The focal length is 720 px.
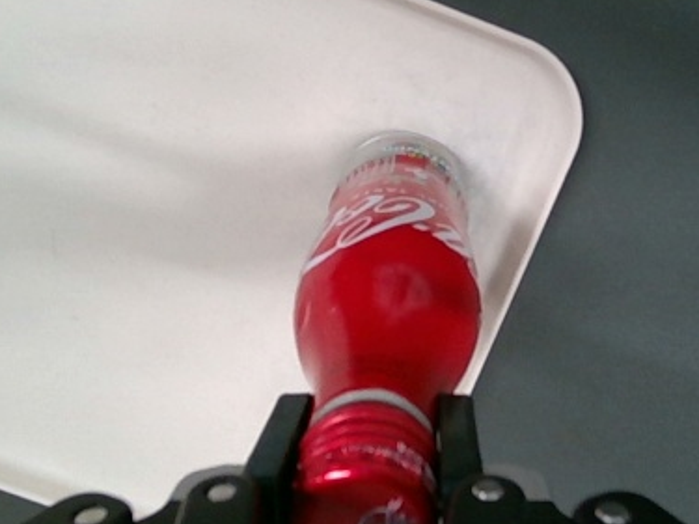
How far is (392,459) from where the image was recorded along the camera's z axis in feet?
0.403

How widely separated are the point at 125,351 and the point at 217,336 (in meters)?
0.042

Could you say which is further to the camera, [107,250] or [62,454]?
[62,454]

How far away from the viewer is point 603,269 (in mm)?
303

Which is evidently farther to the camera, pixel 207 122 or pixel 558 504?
pixel 558 504

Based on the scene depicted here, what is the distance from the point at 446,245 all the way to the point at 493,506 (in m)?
0.087

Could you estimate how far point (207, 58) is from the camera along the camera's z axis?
0.951 feet

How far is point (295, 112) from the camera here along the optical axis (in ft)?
0.962

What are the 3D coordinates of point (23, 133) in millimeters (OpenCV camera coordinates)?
(-135, -54, 306)

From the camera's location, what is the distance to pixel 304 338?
17.6cm

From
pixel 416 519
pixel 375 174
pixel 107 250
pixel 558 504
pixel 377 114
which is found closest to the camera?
pixel 416 519

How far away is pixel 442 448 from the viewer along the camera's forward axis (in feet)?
0.423

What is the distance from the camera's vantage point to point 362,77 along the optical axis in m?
0.286

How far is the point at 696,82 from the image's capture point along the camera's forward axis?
0.276 meters

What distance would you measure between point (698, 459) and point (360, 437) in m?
0.261

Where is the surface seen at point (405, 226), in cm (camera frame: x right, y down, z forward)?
(1.5, -0.9, 18.4)

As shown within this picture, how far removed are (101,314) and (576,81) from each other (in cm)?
22.6

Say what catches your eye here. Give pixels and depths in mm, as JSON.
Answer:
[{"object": "coke bottle", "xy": [384, 291], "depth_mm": 168}]
